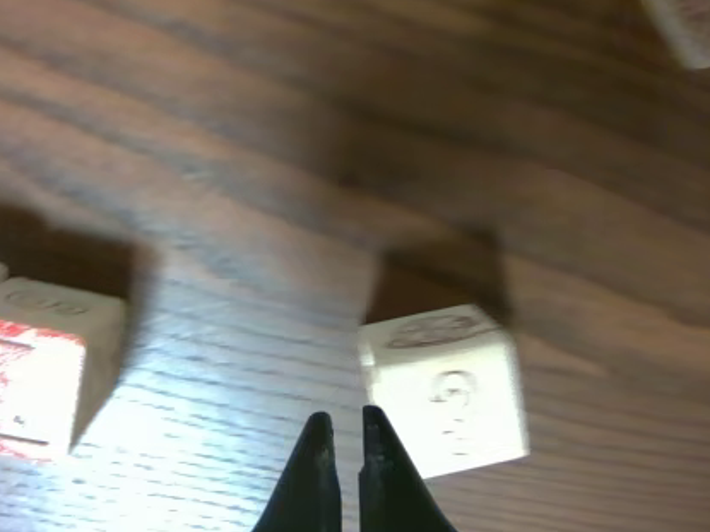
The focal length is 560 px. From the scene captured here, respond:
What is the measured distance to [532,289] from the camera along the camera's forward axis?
0.154m

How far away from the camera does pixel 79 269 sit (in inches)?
5.48

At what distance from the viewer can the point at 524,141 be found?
14.5cm

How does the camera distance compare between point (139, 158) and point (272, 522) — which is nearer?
point (272, 522)

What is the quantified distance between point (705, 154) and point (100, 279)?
0.537ft

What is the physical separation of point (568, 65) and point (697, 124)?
0.129ft

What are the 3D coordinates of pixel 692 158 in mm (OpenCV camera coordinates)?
(90, -29, 151)

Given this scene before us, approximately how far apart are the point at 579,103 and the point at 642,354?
0.240 feet

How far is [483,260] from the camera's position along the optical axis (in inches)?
5.92

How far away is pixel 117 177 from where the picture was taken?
0.136 metres

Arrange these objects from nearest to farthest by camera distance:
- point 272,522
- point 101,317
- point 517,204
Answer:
point 272,522 < point 101,317 < point 517,204

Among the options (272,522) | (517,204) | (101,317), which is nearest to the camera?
(272,522)

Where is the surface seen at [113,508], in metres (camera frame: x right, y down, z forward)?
(-0.067, 0.068, 0.153)

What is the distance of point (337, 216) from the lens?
144mm

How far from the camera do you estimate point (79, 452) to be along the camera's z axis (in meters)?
0.149

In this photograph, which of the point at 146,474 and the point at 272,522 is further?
the point at 146,474

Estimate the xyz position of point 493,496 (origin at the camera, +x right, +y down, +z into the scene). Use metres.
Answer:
(0.040, 0.067, 0.165)

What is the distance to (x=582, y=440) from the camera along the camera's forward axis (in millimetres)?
164

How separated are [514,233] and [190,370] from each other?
9.4cm

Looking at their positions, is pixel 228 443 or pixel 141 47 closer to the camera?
pixel 141 47

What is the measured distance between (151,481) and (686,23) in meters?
0.182

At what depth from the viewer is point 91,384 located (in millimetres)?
124

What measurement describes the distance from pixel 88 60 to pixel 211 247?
0.054 meters
